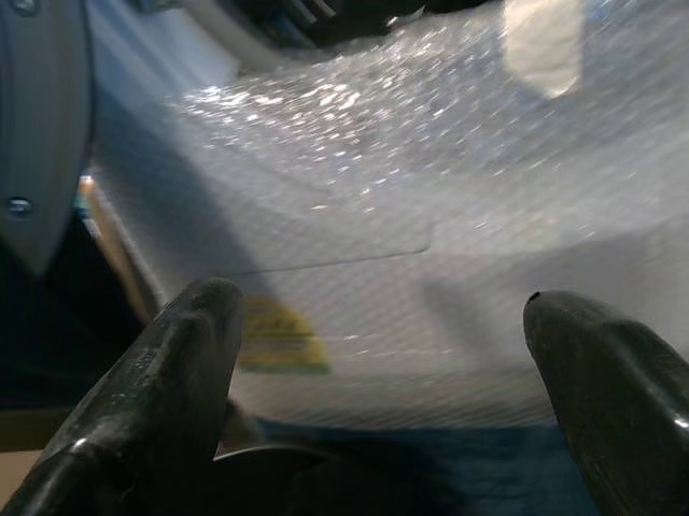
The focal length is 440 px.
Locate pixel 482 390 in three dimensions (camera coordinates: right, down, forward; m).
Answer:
(0.099, 0.095, 0.318)

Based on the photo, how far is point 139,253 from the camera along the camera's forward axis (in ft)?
1.01

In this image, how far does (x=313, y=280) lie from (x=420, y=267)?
70mm

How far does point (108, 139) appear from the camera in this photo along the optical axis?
0.851ft

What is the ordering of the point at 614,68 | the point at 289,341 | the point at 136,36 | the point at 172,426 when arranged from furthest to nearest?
the point at 289,341 → the point at 136,36 → the point at 614,68 → the point at 172,426

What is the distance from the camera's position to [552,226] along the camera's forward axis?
23.8cm

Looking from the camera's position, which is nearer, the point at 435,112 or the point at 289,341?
the point at 435,112

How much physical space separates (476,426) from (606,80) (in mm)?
262

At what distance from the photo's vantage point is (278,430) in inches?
15.93

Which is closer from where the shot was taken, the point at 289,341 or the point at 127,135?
the point at 127,135

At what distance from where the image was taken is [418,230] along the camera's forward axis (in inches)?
10.00

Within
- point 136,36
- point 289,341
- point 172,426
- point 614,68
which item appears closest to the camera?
point 172,426

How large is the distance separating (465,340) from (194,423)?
0.25m

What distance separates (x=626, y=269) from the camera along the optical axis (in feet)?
0.81

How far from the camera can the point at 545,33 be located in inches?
7.76

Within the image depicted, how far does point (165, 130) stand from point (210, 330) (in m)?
0.21

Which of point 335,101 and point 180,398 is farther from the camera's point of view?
point 335,101

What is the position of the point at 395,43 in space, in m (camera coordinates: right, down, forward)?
(0.024, -0.109, 0.217)

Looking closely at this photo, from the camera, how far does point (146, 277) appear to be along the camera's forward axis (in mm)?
330

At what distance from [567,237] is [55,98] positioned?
277mm

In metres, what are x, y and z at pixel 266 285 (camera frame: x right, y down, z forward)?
(-0.055, 0.017, 0.298)

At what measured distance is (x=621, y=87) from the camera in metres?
0.20

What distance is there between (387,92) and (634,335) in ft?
0.60
